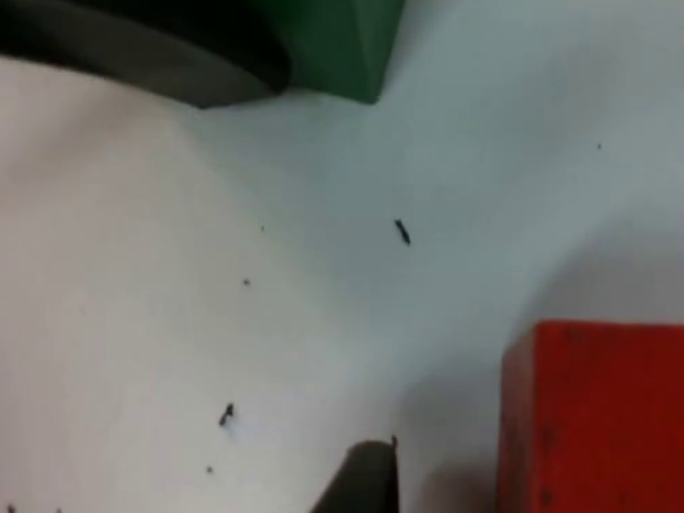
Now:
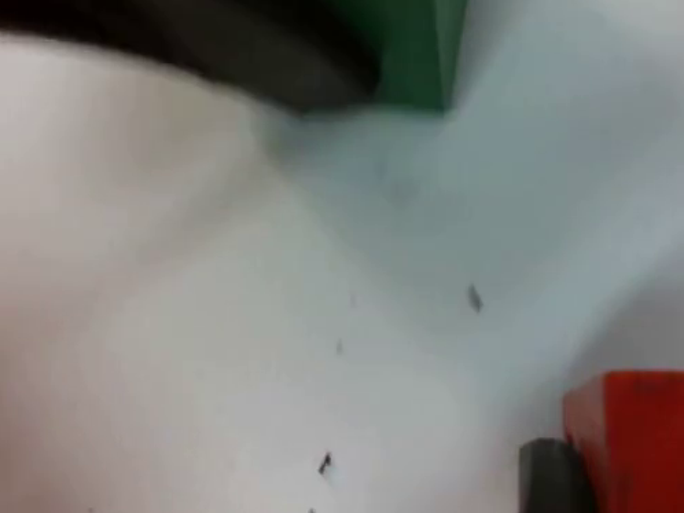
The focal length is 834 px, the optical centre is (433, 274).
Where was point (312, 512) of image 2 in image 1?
[209, 470]
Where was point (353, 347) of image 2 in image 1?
[266, 286]
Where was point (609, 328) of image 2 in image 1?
[556, 275]
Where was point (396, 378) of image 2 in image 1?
[314, 324]
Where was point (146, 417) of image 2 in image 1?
[17, 357]
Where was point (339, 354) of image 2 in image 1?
[249, 293]
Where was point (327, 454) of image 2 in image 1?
[229, 405]
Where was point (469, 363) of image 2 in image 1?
[398, 310]
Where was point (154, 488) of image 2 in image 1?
[24, 440]
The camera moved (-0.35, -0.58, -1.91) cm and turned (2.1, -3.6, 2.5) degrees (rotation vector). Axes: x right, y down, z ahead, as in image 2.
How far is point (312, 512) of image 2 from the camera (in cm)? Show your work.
In image 1: (209, 470)
Lens distortion: small
Without the rotation = (209, 470) rotated by (-2.1, 3.6, -2.5) degrees = (272, 508)
Parallax in x = 272 − 312 = -40 px
Pixels from centre = 272 − 433 = -161 px
Depth = (focal length × move right − pixels from centre × move ahead) ÷ parallax = (834 × (-0.35) − (-161) × (-1.91)) ÷ (-40) = (-291.9 − 307.51) ÷ (-40) = -599.41 ÷ (-40) = 15.0 cm
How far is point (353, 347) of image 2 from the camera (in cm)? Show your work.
In image 1: (266, 286)
Lens distortion: small
Without the rotation = (266, 286) rotated by (-2.1, 3.6, -2.5) degrees = (321, 322)
Parallax in x = 321 − 353 = -32 px
Pixels from centre = 321 − 433 = -112 px
Depth = (focal length × move right − pixels from centre × move ahead) ÷ parallax = (834 × (-0.35) − (-112) × (-1.91)) ÷ (-32) = (-291.9 − 213.92) ÷ (-32) = -505.82 ÷ (-32) = 15.8 cm
